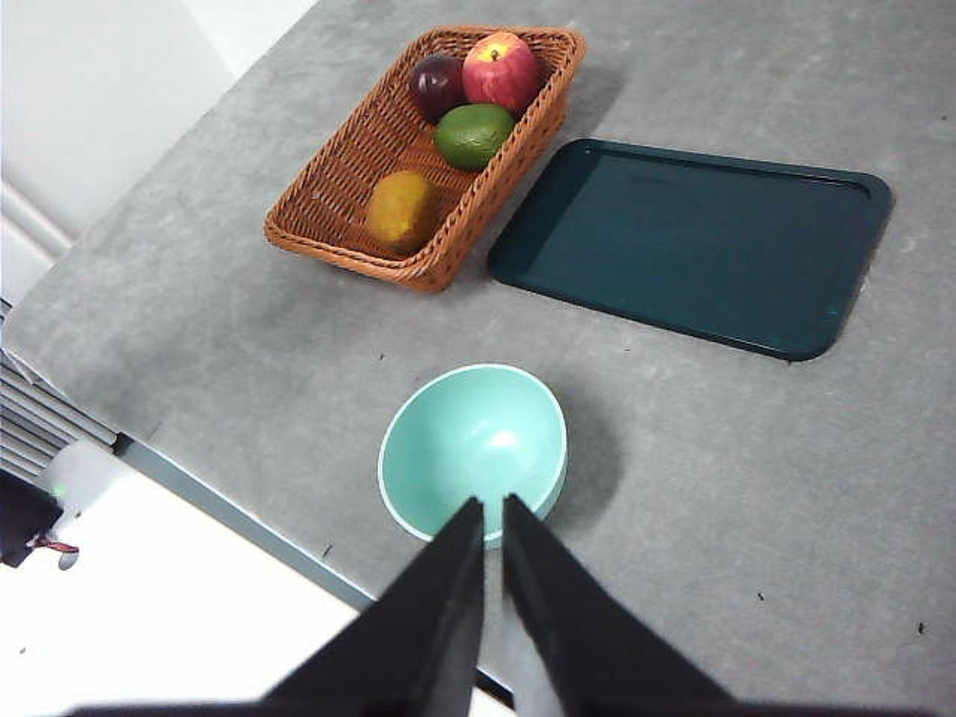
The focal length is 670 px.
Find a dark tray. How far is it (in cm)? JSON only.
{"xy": [738, 253], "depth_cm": 48.2}
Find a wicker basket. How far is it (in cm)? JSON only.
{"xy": [317, 217], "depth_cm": 61.9}
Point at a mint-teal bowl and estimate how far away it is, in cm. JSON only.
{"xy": [483, 433], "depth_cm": 45.9}
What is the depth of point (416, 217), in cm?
54.9
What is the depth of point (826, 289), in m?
0.444
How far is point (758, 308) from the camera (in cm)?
45.2
